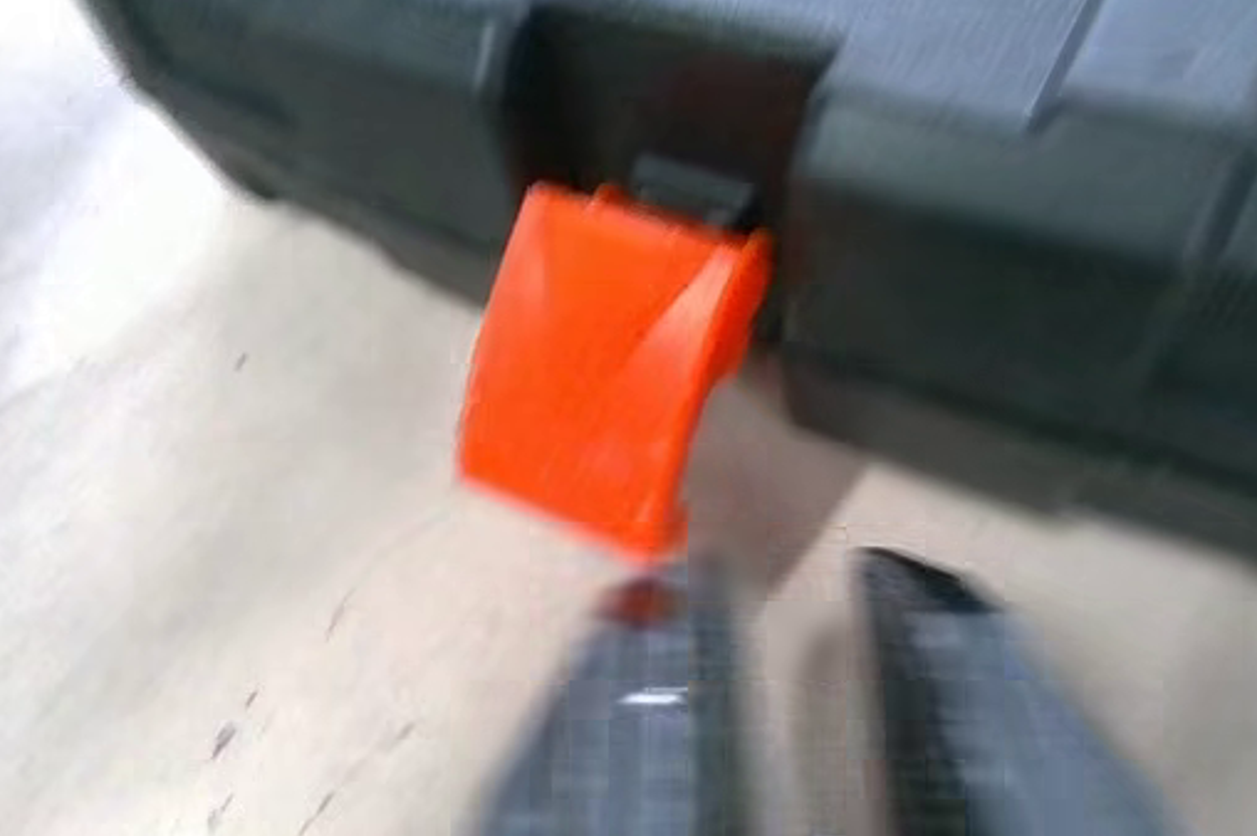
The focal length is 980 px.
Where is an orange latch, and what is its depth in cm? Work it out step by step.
Position in the image: (619, 315)
Edge pixels: (554, 512), (654, 211)
Size in pixels = √((654 − 554)² + (512 − 211)²) = 317 px
Real size ≈ 3.2 cm
Depth = focal length × real size / size in pixels = 980 × 3.2 / 317 = 9.9 cm
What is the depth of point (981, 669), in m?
0.073
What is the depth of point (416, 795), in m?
0.123
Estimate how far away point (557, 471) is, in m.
0.102
